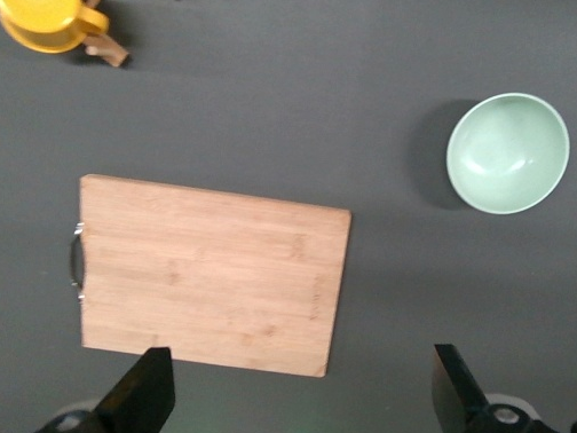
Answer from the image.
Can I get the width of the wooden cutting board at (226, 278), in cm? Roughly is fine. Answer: 33 centimetres
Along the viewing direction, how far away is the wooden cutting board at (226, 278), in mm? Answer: 567 millimetres
